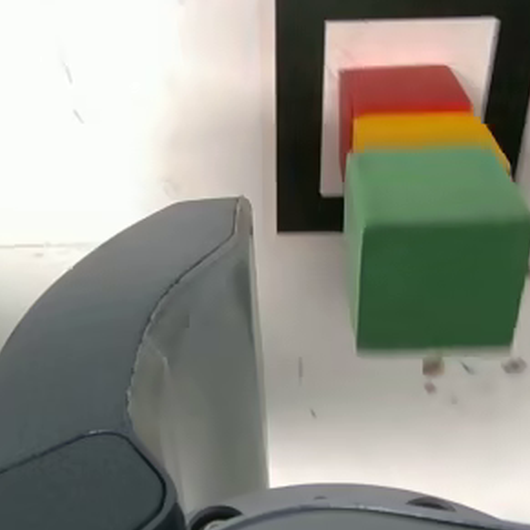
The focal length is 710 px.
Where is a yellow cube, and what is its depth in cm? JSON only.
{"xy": [419, 130], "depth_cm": 21.9}
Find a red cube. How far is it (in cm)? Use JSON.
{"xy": [401, 91], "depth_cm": 24.4}
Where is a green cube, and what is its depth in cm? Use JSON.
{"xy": [447, 252], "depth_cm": 18.1}
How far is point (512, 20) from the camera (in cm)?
25.2
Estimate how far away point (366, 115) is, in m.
0.23
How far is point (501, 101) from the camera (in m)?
0.27
